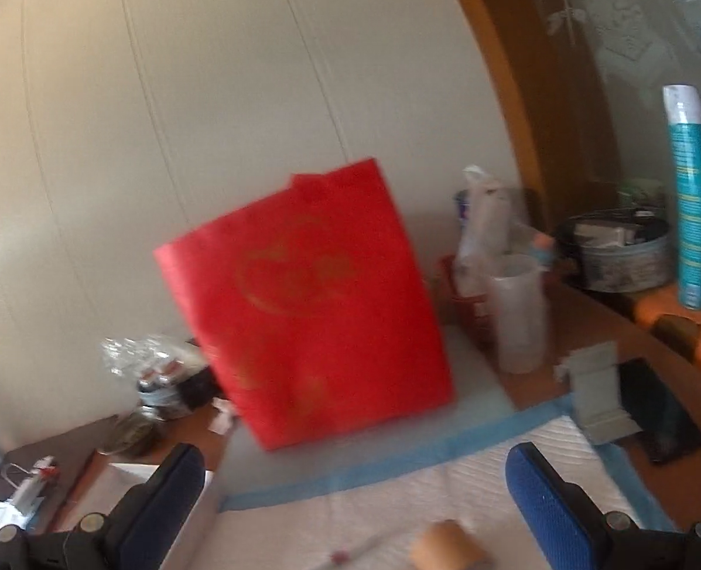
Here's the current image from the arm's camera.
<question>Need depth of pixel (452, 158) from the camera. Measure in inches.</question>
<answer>30.6 in</answer>
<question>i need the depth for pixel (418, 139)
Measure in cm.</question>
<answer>76.4 cm</answer>
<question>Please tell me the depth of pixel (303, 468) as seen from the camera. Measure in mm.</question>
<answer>394 mm</answer>
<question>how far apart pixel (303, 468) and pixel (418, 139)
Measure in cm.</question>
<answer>69.8 cm</answer>
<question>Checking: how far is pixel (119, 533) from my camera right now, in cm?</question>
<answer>5.4 cm</answer>
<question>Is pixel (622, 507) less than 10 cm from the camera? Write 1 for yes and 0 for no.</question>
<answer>0</answer>
